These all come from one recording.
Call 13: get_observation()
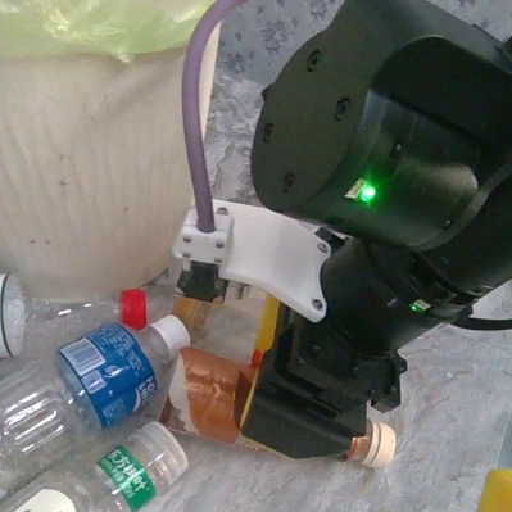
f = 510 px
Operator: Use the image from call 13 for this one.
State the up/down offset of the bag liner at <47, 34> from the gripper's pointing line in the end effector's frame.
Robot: 0.087 metres up
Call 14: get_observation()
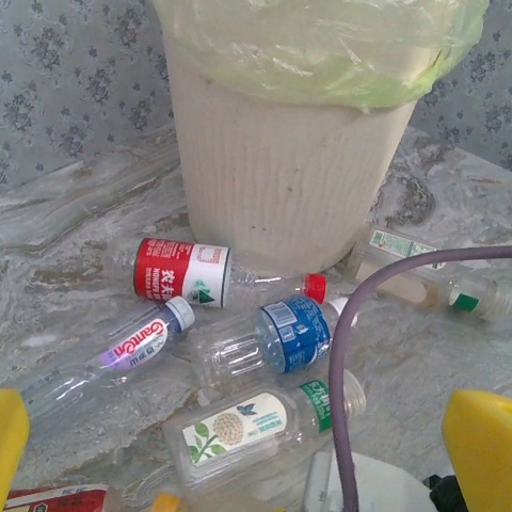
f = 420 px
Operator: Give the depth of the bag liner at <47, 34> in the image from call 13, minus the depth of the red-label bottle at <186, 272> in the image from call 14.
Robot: -0.174 metres
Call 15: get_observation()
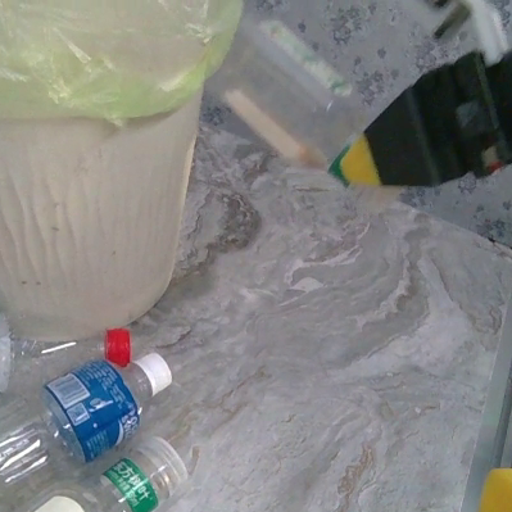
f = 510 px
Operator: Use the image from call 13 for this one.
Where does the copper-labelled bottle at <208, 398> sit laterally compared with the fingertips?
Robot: 0.011 metres left
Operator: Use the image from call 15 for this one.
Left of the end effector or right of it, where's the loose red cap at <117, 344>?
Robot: left
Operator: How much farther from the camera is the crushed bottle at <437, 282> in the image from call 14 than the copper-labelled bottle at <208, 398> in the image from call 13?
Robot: 0.146 metres
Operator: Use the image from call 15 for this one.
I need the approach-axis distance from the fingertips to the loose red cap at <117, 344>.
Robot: 0.281 metres
